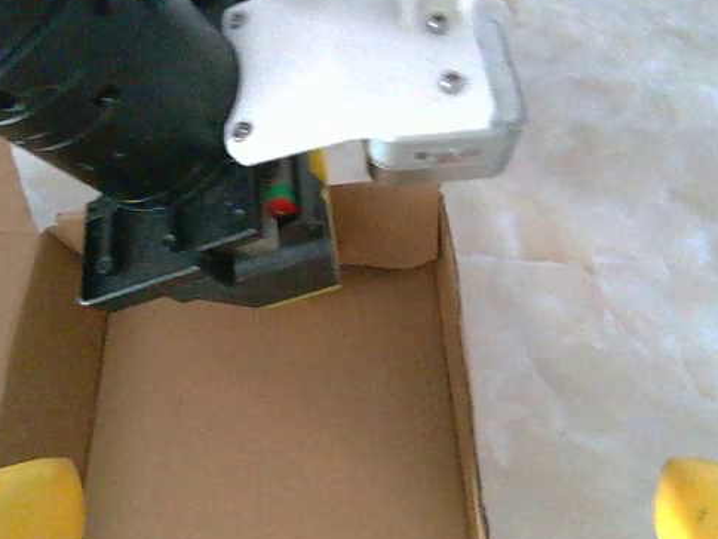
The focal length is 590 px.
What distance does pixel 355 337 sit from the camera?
251 mm

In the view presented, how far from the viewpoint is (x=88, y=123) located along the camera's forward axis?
131mm

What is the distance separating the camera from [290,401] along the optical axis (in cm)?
24.0

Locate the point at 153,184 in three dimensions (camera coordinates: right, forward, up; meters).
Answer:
(-0.054, 0.153, 0.022)

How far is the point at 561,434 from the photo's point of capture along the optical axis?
0.227m

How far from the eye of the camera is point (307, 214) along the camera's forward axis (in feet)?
0.557

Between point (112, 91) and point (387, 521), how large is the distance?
172 millimetres

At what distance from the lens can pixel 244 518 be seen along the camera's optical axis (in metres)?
0.220

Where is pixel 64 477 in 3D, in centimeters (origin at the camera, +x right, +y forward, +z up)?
(-4.5, 9.0, -3.2)

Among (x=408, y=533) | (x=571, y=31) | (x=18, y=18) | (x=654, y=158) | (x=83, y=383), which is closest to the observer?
(x=18, y=18)

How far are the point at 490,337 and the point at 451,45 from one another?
0.135 meters

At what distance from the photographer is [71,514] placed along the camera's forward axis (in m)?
0.092

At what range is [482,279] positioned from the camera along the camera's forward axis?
260 mm

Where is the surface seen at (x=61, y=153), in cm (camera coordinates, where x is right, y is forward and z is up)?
(-7.0, 13.7, 2.7)

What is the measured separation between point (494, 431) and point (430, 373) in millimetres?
34

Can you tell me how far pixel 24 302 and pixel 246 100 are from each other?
12.9 cm

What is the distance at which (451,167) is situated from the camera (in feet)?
0.533

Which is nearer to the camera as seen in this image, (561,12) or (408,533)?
(408,533)

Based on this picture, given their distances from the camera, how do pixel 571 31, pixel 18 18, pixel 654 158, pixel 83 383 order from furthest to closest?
pixel 571 31 > pixel 654 158 > pixel 83 383 > pixel 18 18

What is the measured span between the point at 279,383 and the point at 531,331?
109 millimetres

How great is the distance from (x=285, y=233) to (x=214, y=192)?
0.024 m

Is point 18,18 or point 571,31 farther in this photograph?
point 571,31

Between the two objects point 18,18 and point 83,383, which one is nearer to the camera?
point 18,18
